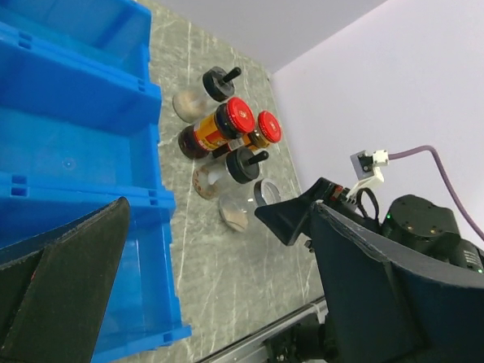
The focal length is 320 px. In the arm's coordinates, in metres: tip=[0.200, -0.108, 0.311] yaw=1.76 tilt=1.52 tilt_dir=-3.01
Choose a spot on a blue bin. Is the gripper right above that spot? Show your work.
Blue bin: pixel (143, 321)
Spot straight below the gripper: (4, 300)
Gap right in the picture ≈ 0.161 m
Gap up in the picture ≈ 0.003 m
Picture right, in the arm's axes = (cos(yaw), sin(yaw)) = (cos(1.76), sin(1.76)) = (-0.188, 0.982)
Picture up, in the arm's axes = (-sin(yaw), cos(yaw)) = (-0.982, -0.188)
Move = gap right · picture right + gap up · picture up = 0.161 · (-0.188, 0.982) + 0.003 · (-0.982, -0.188) = (-0.033, 0.158) m
Goal = tip + move = (0.200, -0.108) + (-0.033, 0.158) = (0.167, 0.050) m
Distance to move = √((-0.033)² + 0.158²) = 0.161 m
Lined up (within 0.02 m)? 0.161 ≥ 0.02, so no
